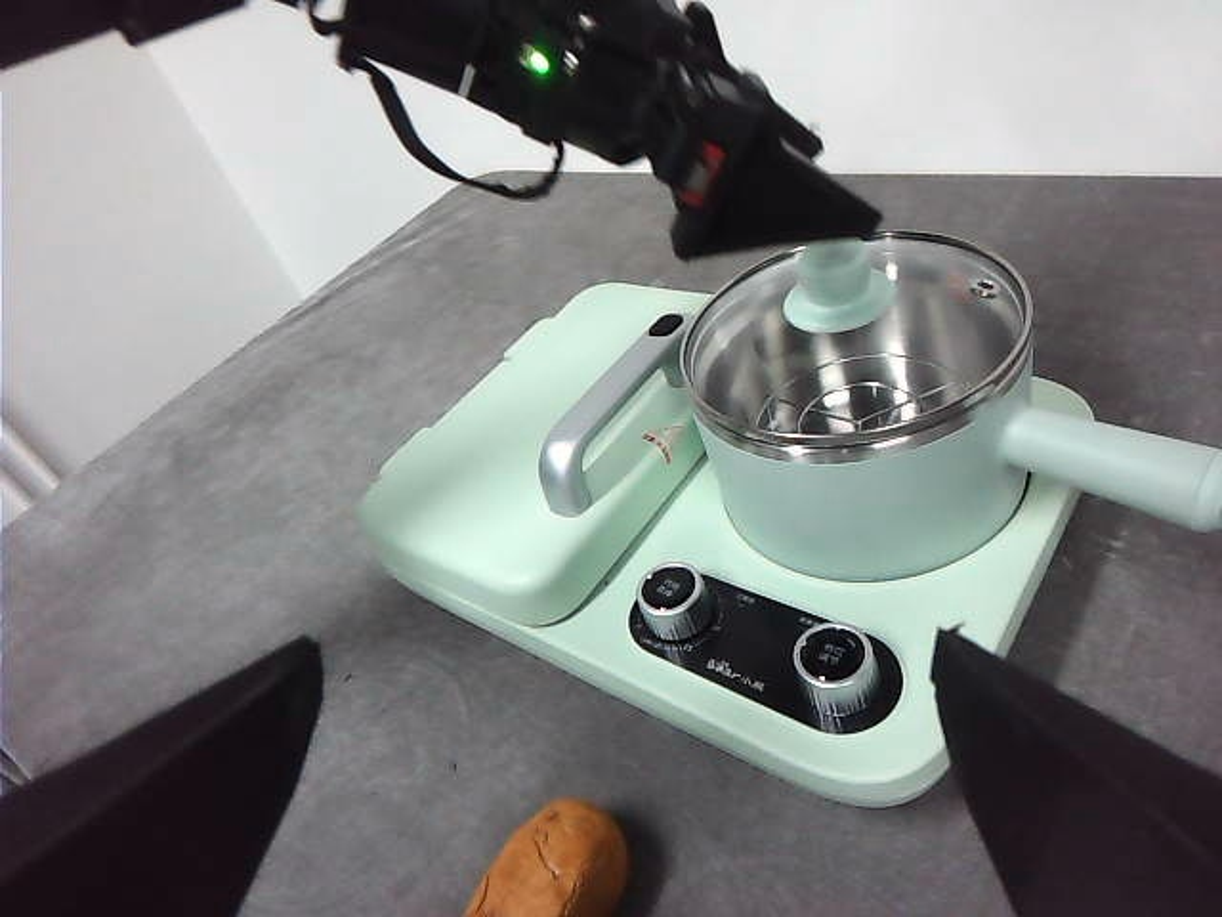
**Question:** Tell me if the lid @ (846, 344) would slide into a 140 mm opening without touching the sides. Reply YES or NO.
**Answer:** YES

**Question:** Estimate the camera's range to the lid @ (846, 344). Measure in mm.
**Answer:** That's 394 mm.

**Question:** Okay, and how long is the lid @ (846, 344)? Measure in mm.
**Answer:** Roughly 153 mm.

